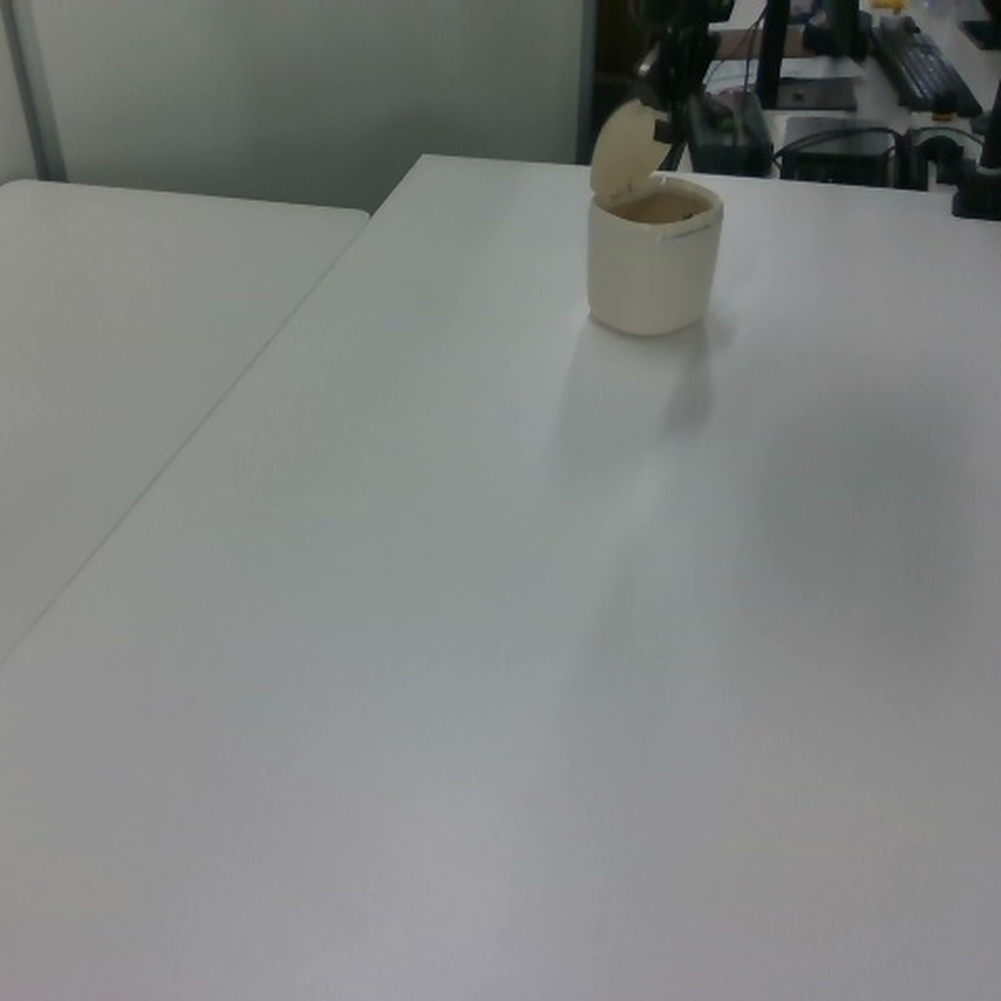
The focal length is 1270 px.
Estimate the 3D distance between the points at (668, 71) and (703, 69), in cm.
6.1
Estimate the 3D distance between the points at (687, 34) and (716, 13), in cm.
3.5
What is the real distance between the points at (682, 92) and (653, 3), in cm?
9.9
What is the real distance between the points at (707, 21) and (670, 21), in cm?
3.4
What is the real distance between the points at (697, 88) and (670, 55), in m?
0.078
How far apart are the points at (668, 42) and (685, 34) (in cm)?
2.6
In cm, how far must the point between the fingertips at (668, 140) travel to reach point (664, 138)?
1.4
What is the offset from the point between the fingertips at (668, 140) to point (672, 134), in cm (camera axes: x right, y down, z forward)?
0.0, -0.2, -1.4
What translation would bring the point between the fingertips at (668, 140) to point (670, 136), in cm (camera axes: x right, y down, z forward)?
-0.2, 0.0, -1.5
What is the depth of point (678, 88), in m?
1.221
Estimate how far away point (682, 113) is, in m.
1.253
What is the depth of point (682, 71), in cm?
120.7
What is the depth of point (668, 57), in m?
1.188
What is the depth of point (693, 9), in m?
1.155
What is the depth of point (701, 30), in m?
1.212
